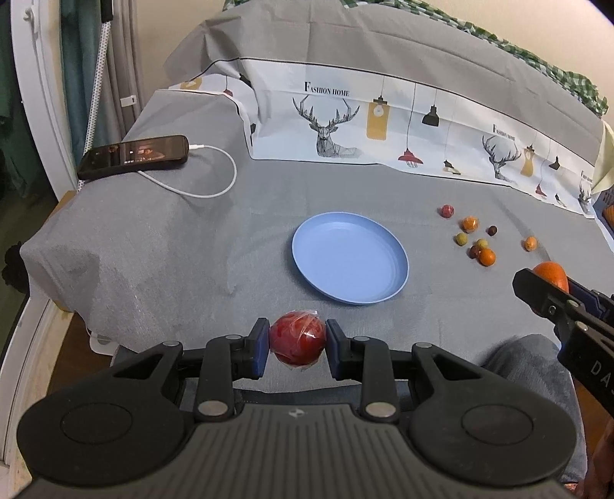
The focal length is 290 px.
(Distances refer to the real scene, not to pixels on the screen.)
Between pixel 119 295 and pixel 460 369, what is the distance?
0.276 m

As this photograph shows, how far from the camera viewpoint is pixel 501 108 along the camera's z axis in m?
0.656

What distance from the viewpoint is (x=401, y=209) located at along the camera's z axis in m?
0.593

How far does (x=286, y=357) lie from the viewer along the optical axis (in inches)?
5.16

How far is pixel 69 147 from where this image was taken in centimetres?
70.0

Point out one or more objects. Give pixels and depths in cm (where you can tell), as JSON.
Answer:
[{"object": "grey sheet", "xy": [192, 250], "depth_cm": 33.6}, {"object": "phone", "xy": [134, 156], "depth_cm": 32.4}, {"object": "white charging cable", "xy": [230, 185]}, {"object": "printed deer-pattern cloth", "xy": [384, 127], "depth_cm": 73.7}, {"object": "empty blue plate", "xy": [350, 265], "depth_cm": 46.5}]

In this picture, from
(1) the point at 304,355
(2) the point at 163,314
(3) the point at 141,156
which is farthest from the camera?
(3) the point at 141,156

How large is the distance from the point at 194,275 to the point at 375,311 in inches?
10.36

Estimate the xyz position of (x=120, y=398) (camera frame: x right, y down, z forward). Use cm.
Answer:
(-4.6, 3.6, 5.6)

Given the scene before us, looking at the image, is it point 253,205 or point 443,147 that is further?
point 443,147

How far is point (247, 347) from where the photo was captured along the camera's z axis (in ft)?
0.340

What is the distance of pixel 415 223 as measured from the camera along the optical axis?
56.7 cm

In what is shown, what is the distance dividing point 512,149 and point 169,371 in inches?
42.67

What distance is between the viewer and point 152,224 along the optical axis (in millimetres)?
288

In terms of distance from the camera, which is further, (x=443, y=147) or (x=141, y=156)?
(x=443, y=147)

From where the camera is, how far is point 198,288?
0.331 metres

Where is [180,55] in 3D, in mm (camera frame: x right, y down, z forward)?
(-340, -576, 616)

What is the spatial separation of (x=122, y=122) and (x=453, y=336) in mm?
1052
